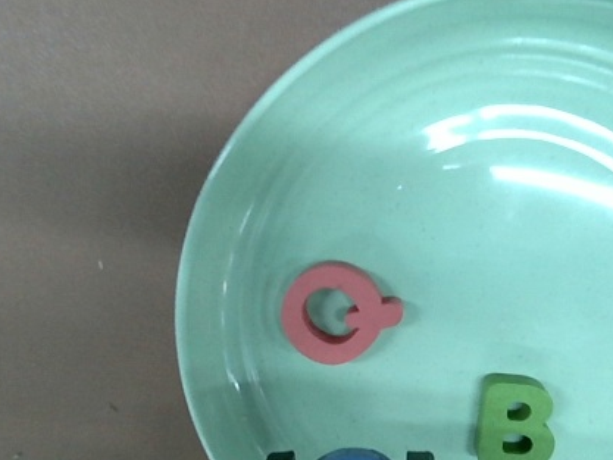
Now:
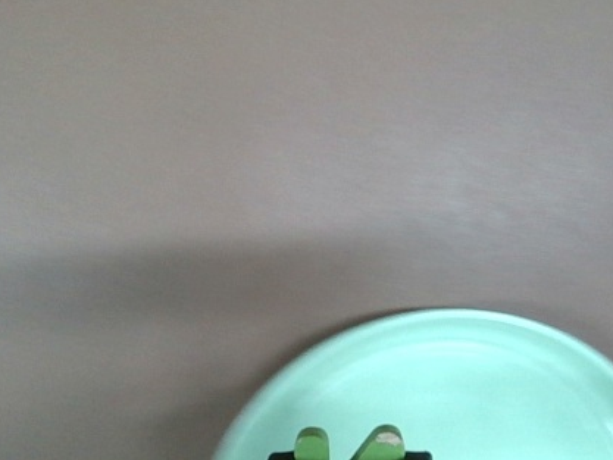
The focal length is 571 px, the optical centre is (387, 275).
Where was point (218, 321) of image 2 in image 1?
out of view
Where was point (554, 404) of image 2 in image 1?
out of view
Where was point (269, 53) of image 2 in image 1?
out of view
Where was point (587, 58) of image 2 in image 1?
out of view
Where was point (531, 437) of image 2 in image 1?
out of view
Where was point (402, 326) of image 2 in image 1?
out of view
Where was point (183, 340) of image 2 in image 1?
out of view
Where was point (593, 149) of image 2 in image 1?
out of view
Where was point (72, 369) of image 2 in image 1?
out of view
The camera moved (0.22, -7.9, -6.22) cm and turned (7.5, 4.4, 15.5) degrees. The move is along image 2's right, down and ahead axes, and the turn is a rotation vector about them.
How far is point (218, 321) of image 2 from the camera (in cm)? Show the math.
Match in image 1: out of view, so can't triangulate
Depth ≈ 23.7 cm
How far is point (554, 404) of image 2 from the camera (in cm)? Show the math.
Match in image 1: out of view, so can't triangulate
Depth ≈ 24.1 cm
